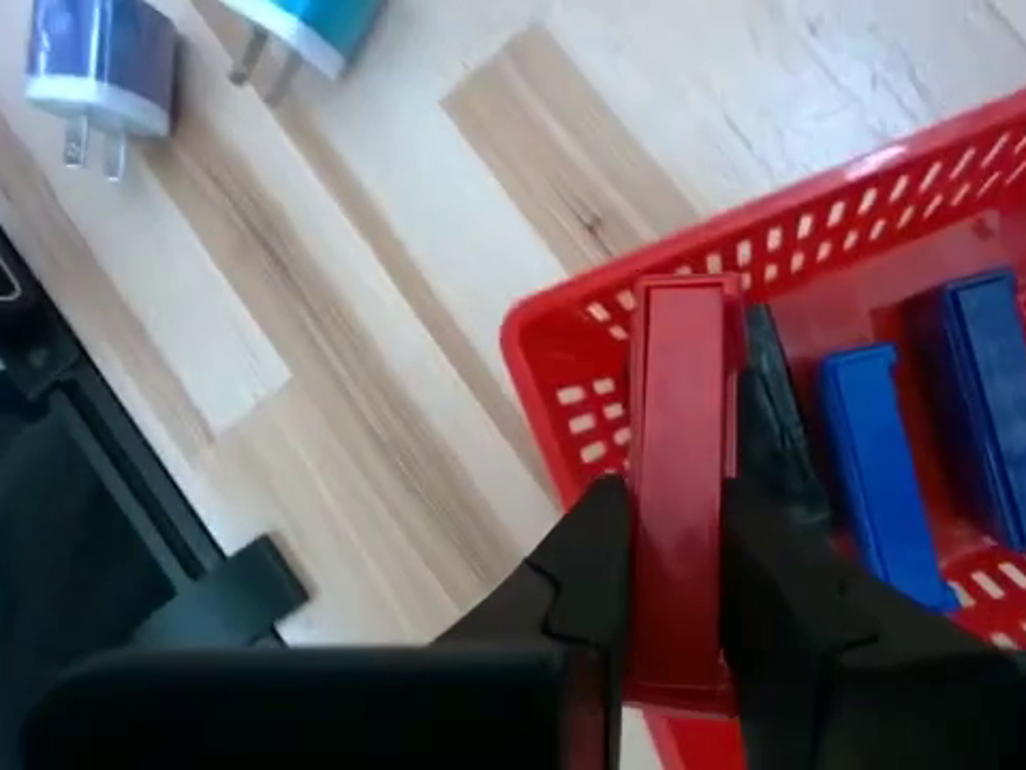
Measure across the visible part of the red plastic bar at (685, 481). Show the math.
Physical span ≈ 5.8 cm
Edge pixels: (681, 708), (689, 279)
Span in pixels = √((689 - 681)² + (708 - 279)²) = 429 px
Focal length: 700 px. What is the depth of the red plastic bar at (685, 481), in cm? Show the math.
Depth = focal length · physical span / span in pixels = 700 · 5.8 / 429 = 9.5 cm
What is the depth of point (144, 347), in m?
0.222
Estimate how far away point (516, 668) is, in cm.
3.5
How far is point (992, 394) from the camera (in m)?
0.152
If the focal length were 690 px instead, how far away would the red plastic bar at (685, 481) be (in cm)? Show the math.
Depth = focal length · physical span / span in pixels = 690 · 5.8 / 429 = 9.3 cm
